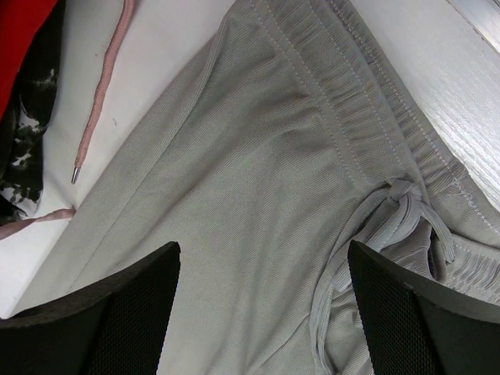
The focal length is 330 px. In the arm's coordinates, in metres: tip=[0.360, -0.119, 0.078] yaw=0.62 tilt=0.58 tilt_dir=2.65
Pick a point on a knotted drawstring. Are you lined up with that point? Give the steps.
Knotted drawstring: at (398, 206)
Going straight down, the gripper lands at: (291, 202)
Offset right in the picture ≈ 0.061 m
Offset up in the picture ≈ 0.008 m
Picture right, in the arm's axes = (cos(yaw), sin(yaw)) = (cos(0.62), sin(0.62)) = (0.814, 0.581)
Picture up, in the arm's axes = (-sin(yaw), cos(yaw)) = (-0.581, 0.814)
Move = offset right × picture right + offset up × picture up = 0.061 × (0.814, 0.581) + 0.008 × (-0.581, 0.814) = (0.045, 0.042) m
New position = tip + move = (0.360, -0.119) + (0.045, 0.042) = (0.405, -0.077) m
Length of the move = √(0.045² + 0.042²) = 0.062 m
Lined up (within 0.02 m)? 0.062 ≥ 0.02, so no
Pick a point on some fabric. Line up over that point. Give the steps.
Fabric: at (255, 162)
Going straight down, the gripper lands at: (291, 202)
Offset right in the picture ≈ -0.023 m
Offset up in the picture ≈ 0.025 m
Picture right, in the arm's axes = (cos(yaw), sin(yaw)) = (cos(0.62), sin(0.62)) = (0.814, 0.581)
Picture up, in the arm's axes = (-sin(yaw), cos(yaw)) = (-0.581, 0.814)
Move = offset right × picture right + offset up × picture up = -0.023 × (0.814, 0.581) + 0.025 × (-0.581, 0.814) = (-0.033, 0.007) m
New position = tip + move = (0.360, -0.119) + (-0.033, 0.007) = (0.327, -0.112) m
Length of the move = √((-0.033)² + 0.007²) = 0.034 m
Lined up before the move (within 0.02 m)? 0.034 ≥ 0.02, so no
